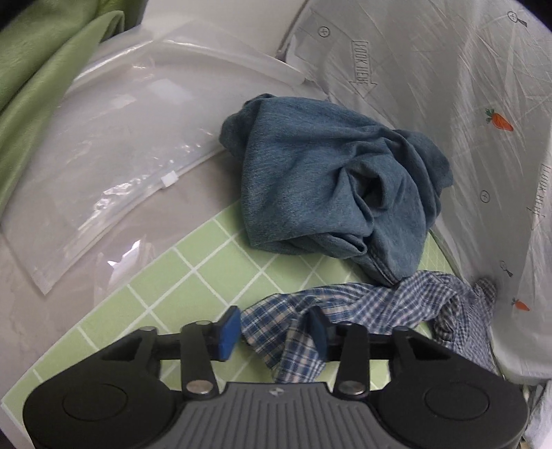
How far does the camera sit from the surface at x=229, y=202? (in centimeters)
23.8 centimeters

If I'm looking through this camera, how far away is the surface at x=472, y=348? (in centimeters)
39.2 centimeters

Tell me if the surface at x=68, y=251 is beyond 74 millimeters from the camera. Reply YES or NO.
YES

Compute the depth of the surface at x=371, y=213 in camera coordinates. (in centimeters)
26.6 centimeters

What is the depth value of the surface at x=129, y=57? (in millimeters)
191 millimeters

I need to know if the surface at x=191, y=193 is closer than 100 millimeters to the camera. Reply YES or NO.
NO

